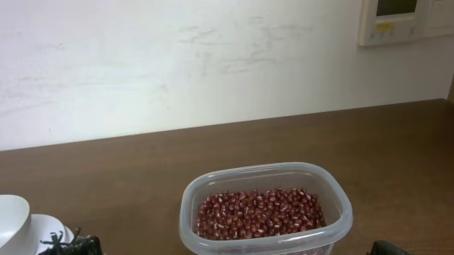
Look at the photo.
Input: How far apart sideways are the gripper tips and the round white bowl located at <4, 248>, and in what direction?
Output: 19.8 cm to the left
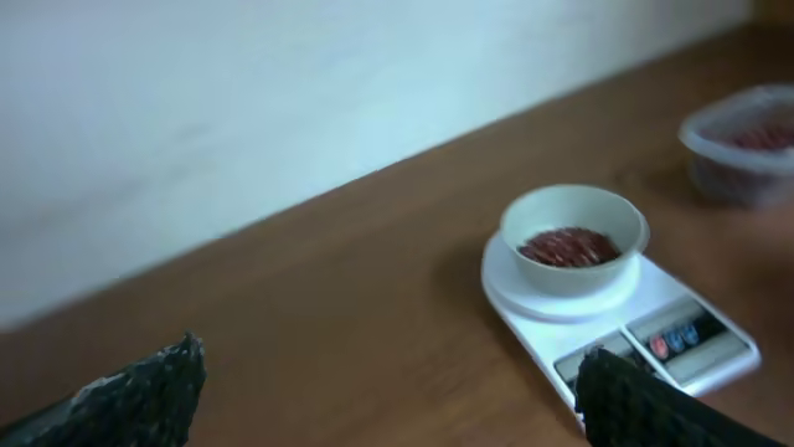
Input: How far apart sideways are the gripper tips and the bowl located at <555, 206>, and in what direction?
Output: 16.2 cm to the right
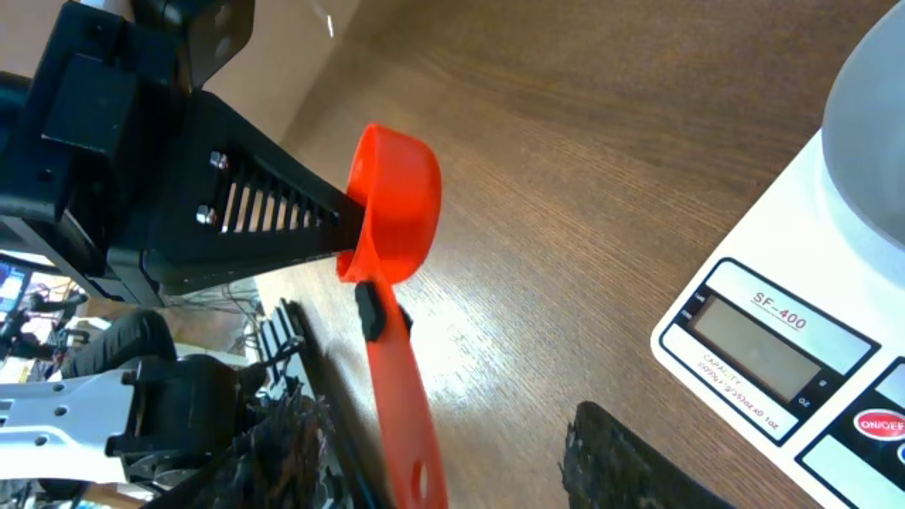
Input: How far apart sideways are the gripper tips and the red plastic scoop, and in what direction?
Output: 1.9 cm to the left
